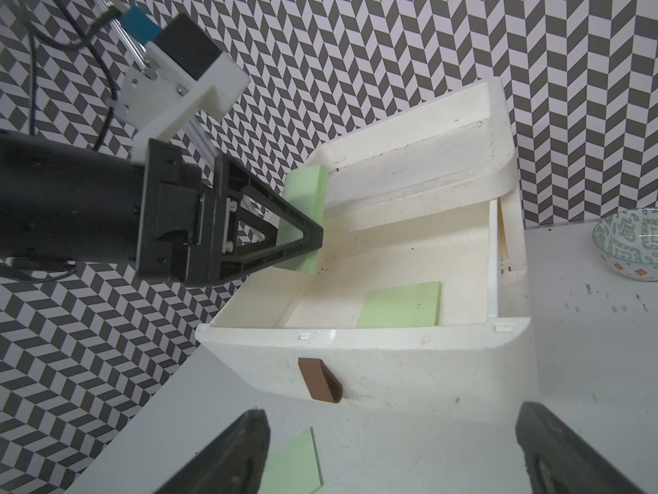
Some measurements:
Query: Where along the depth axis is point (615, 460), counting from the camera?
Result: That's 8.0 inches.
Query: What distance is point (638, 162) from the camera at?
Result: Looks like 14.9 inches.
Query: distance camera point (360, 306)
Result: The camera is 11.2 inches from point (360, 306).
Query: Is point (43, 285) at a shallower depth than point (176, 441)? (Y/N)
Result: N.
Query: Please report the distance between the lens and point (269, 315).
Result: It's roughly 12.6 inches from the lens.
Query: What's the range from the camera to point (252, 419)?
Result: I'd say 3.5 inches.
Query: So how far is point (615, 460) from point (360, 306)?
Result: Looks like 10.3 inches.
Query: Using depth, how far is point (269, 315) from point (252, 419)?
Result: Approximately 9.4 inches.
